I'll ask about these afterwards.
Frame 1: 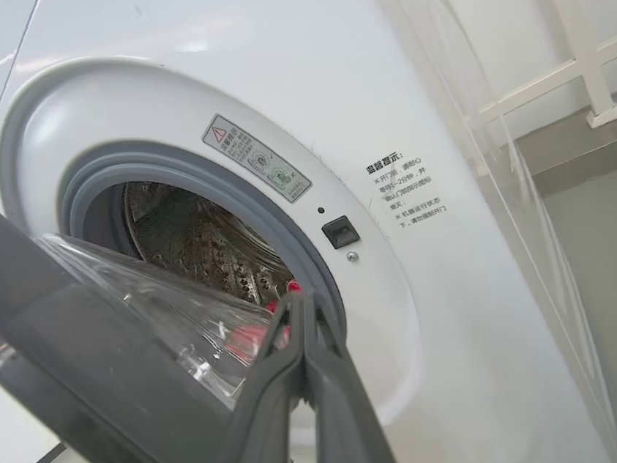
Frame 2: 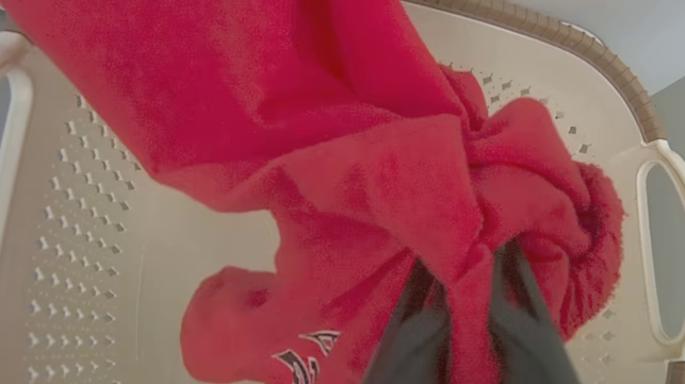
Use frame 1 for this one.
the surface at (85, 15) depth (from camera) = 23 centimeters
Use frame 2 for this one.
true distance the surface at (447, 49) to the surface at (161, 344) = 22 centimeters
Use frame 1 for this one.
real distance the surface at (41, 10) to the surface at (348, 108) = 22 centimeters
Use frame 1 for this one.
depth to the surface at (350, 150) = 22 centimeters
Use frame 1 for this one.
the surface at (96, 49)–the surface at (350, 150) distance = 18 centimeters
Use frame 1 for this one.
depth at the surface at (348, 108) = 21 centimeters
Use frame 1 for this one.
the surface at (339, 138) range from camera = 22 centimeters
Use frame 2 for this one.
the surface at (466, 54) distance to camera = 28 centimeters
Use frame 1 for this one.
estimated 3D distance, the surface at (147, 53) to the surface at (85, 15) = 5 centimeters
